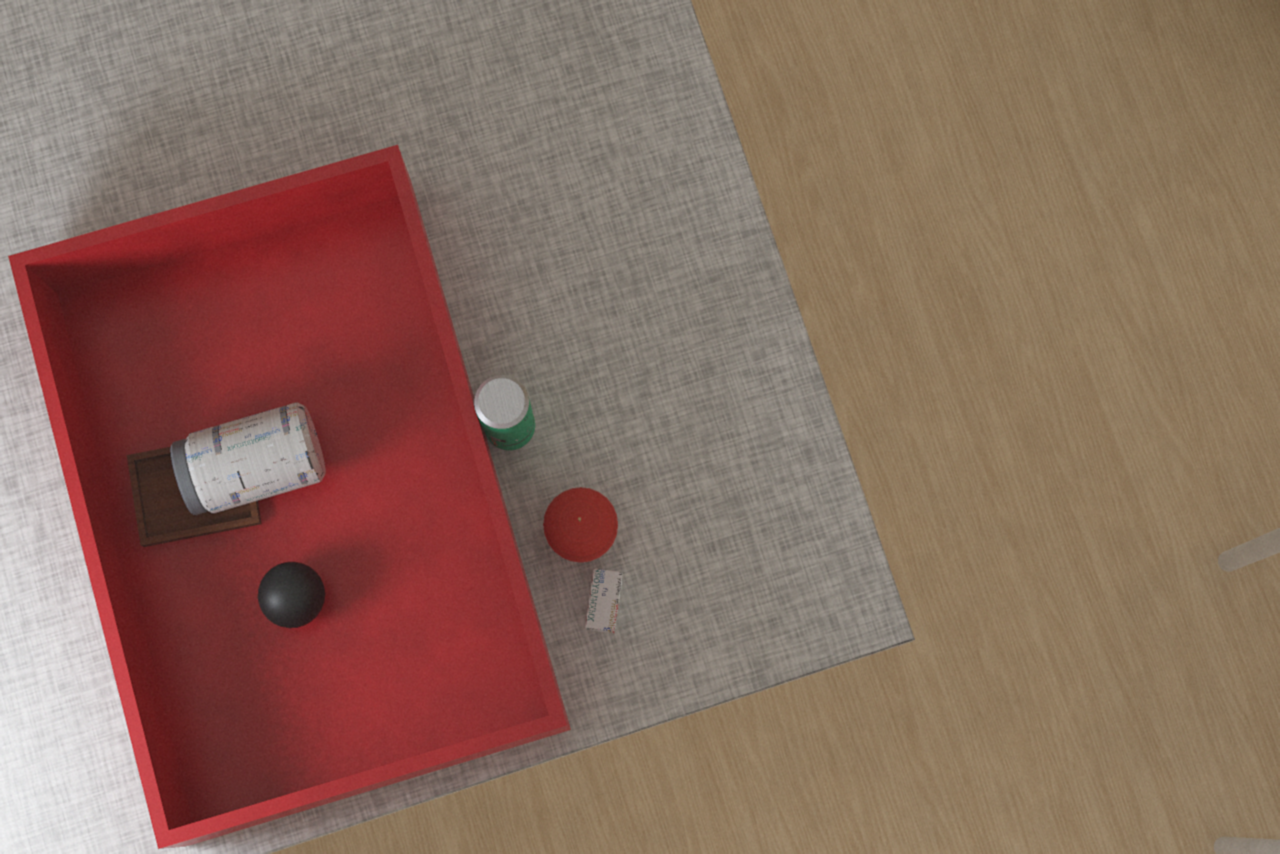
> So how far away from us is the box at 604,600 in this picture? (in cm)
Around 207cm
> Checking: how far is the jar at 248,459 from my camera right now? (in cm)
Around 203cm
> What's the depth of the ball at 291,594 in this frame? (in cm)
Around 202cm
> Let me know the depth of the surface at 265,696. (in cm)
Around 207cm
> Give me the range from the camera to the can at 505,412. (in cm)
Around 199cm
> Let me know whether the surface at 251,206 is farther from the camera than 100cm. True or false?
True
